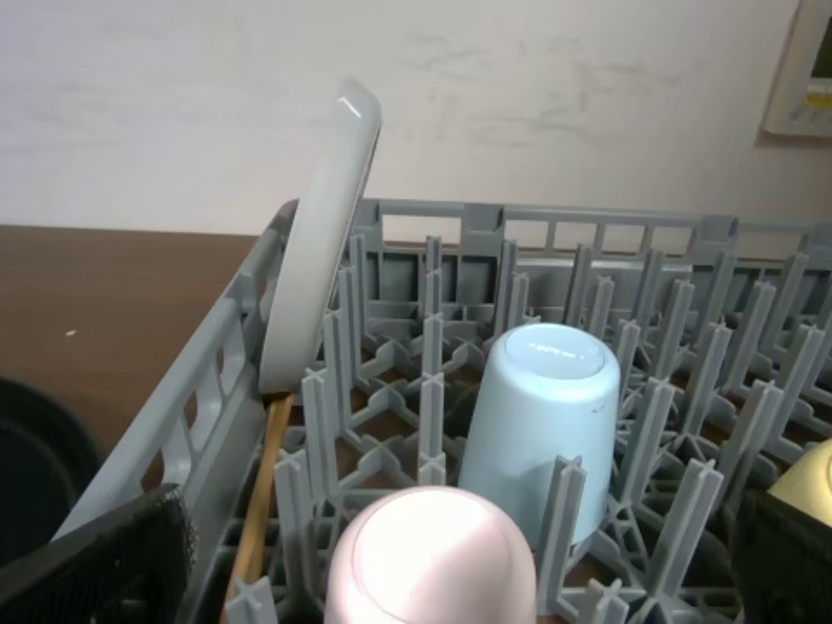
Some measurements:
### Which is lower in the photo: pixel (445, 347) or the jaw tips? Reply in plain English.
In the photo, the jaw tips appear lower than pixel (445, 347).

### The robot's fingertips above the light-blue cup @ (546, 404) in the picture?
No.

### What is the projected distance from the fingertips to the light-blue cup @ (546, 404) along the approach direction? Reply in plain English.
The approach-axis offset between the TCP and the light-blue cup @ (546, 404) is 120 millimeters.

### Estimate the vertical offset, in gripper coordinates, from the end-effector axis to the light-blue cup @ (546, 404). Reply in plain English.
The up/down offset of the light-blue cup @ (546, 404) from the tool axis, in the gripper's own frame, is 58 millimeters down.

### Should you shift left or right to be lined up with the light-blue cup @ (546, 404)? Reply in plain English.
To center on the light-blue cup @ (546, 404), the arm must translate right.

